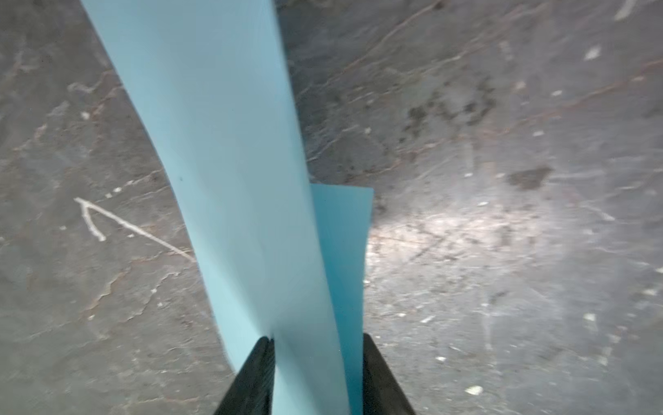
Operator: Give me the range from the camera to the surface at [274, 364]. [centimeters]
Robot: 9.5
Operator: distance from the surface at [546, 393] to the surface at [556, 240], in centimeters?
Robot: 8.6
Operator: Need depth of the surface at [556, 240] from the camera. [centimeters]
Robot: 11.6
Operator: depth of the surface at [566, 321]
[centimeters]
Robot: 13.2
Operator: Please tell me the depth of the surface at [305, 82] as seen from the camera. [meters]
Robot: 0.101
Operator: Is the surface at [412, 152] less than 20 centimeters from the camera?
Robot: yes
